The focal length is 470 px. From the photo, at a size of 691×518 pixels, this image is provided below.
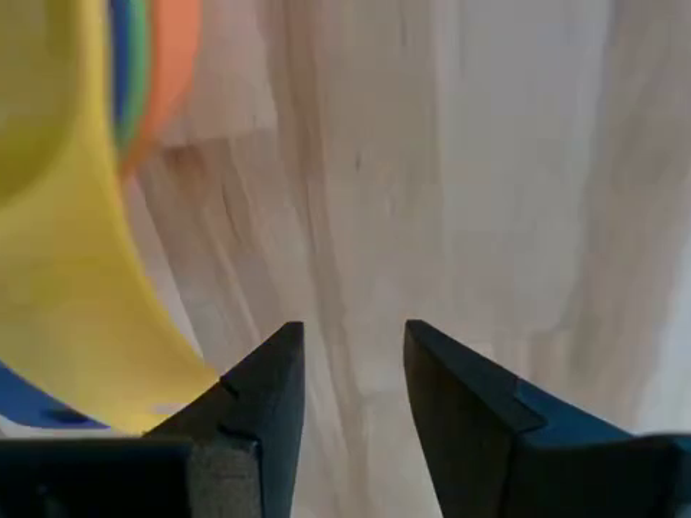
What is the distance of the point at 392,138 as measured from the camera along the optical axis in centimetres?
13.3

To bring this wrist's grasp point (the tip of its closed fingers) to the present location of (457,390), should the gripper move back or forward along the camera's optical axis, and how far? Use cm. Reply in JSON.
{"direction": "back", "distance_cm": 3.3}

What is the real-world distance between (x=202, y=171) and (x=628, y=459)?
0.121 meters

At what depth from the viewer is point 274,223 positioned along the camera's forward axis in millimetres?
143

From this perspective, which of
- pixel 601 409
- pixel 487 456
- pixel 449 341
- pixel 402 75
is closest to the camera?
pixel 487 456

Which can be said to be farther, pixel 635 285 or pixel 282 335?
pixel 635 285

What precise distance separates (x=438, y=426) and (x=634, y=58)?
0.366ft

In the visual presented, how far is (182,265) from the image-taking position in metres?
0.148

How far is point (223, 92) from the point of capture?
12.3 centimetres

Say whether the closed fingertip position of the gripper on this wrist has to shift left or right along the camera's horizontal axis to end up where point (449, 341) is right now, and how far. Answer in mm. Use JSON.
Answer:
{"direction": "right", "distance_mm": 17}

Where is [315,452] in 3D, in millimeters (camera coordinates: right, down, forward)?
(-13, 82, 196)

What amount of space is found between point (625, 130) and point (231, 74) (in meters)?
0.112

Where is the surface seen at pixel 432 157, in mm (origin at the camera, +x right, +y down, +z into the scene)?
(25, -29, 137)

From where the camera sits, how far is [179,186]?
135 millimetres

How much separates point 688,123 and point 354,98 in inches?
3.76

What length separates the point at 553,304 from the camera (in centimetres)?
16.7

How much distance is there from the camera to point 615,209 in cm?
15.0

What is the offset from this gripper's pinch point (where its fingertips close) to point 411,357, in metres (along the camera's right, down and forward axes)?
(0.011, 0.002, -0.009)

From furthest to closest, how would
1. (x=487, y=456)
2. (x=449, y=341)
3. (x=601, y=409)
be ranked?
(x=601, y=409) → (x=449, y=341) → (x=487, y=456)

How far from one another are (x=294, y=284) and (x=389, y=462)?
99mm

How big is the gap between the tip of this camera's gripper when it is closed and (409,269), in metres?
0.051

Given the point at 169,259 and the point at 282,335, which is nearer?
the point at 282,335

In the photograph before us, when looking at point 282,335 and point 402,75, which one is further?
point 402,75

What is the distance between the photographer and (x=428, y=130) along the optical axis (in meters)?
0.133

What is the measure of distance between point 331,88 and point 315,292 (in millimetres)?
66

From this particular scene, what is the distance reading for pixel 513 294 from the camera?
163 millimetres

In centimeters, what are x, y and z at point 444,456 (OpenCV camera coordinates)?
(1.7, 3.5, 8.2)
